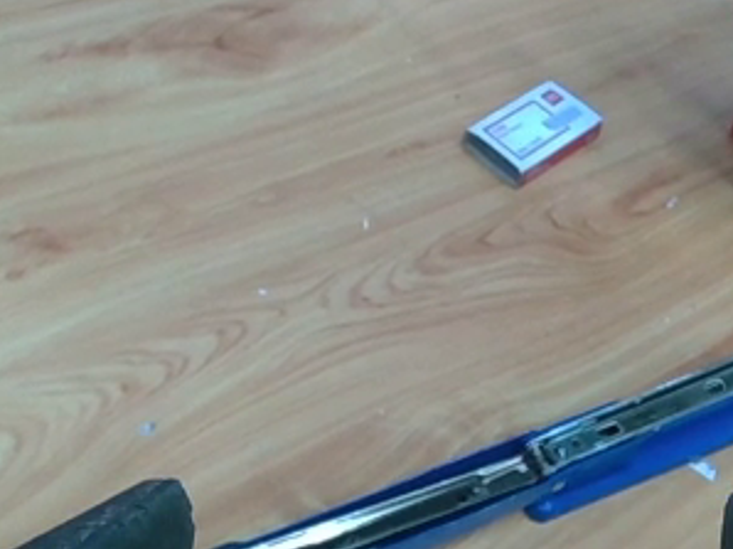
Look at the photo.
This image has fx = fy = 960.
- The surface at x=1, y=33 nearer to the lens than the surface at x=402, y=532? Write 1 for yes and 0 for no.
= 0
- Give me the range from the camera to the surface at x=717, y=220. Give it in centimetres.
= 49.8
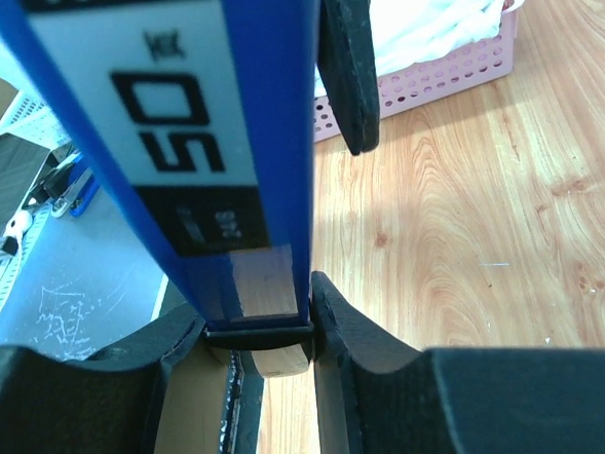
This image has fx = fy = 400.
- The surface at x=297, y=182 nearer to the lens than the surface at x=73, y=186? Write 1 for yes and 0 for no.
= 1
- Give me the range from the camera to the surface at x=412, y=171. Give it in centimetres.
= 43.4
